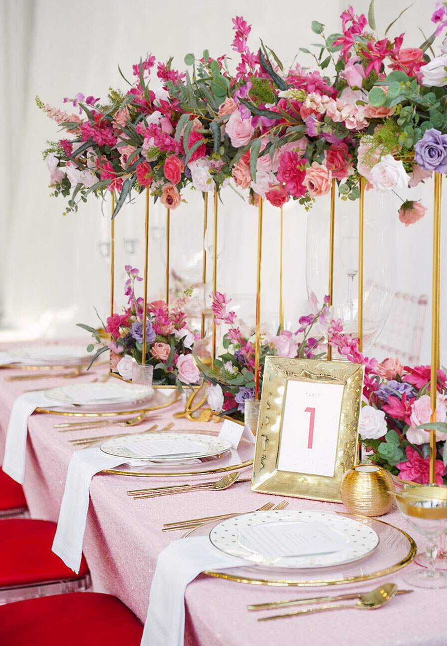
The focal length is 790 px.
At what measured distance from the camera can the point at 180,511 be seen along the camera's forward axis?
4.13 ft

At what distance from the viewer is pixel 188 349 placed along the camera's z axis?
2.35 metres

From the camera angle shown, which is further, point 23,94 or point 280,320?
point 23,94

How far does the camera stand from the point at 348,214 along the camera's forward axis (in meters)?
1.64

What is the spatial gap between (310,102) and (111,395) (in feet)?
3.52

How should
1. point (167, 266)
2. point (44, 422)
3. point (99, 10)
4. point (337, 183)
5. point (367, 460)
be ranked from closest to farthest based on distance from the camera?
point (367, 460) → point (337, 183) → point (44, 422) → point (167, 266) → point (99, 10)

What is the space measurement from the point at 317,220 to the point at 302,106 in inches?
14.0

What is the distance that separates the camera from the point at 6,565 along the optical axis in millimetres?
1712

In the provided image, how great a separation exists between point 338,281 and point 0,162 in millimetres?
4967

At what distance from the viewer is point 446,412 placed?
126 cm

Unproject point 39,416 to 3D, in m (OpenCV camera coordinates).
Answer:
(-0.46, 0.23, 1.96)

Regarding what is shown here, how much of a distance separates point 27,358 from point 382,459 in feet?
5.70

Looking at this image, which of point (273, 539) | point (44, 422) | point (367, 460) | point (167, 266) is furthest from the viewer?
point (167, 266)

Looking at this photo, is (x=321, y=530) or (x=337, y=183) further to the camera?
(x=337, y=183)

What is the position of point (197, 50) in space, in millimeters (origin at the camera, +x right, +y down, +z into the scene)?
(-190, -2019, 5795)

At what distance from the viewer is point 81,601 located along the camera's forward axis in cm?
144

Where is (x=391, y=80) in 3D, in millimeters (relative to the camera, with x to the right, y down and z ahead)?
(246, -355, 1145)

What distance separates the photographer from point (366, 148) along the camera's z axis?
4.06 feet

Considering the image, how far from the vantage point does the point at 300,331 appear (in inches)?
65.4

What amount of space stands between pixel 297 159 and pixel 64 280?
5047 millimetres

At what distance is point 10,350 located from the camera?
9.56 ft

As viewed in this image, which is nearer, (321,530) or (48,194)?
(321,530)

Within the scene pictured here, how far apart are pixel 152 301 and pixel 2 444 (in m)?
0.65
